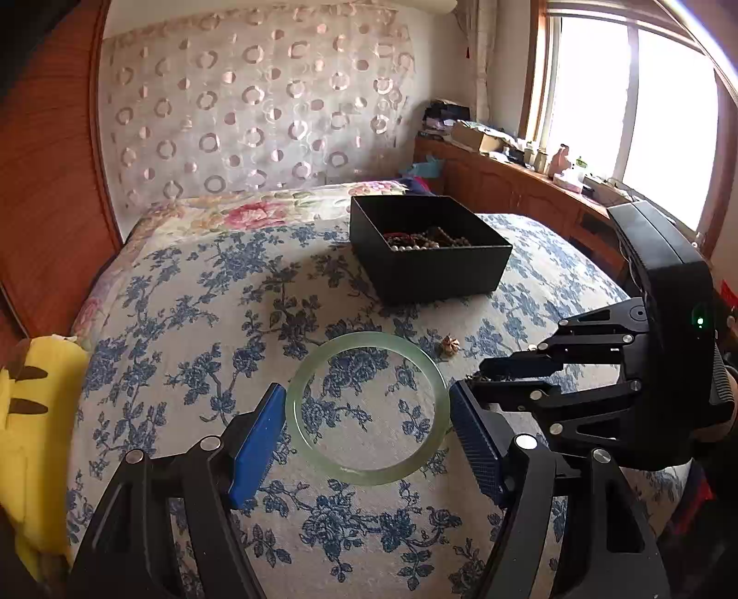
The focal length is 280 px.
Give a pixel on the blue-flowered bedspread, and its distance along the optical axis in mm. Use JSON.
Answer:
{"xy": [193, 323], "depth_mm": 212}

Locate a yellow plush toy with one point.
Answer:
[32, 415]

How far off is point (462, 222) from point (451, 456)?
0.25m

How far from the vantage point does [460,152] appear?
5.350ft

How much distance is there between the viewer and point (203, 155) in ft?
4.91

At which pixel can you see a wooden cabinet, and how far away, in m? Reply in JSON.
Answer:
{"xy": [507, 189], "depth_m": 1.388}

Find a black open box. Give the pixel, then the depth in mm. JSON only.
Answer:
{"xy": [429, 272], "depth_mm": 229}

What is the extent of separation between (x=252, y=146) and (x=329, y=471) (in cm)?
211.0

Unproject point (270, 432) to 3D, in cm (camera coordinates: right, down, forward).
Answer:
(-3.6, 4.4, 9.3)

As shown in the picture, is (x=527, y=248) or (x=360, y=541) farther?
(x=527, y=248)

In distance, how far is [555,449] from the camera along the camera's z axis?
4.36 inches

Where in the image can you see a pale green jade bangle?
(366, 479)

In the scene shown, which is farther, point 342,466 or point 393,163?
point 393,163

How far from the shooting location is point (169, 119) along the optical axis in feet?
3.95

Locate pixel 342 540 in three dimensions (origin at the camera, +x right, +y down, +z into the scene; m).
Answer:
(-0.013, 0.116, 0.110)

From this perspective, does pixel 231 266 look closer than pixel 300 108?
Yes

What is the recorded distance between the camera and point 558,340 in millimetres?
160

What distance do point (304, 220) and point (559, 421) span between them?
1085mm

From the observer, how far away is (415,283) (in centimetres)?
23.2

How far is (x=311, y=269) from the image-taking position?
11.06 inches

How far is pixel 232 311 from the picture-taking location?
8.93 inches

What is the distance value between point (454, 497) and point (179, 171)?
2.23 meters
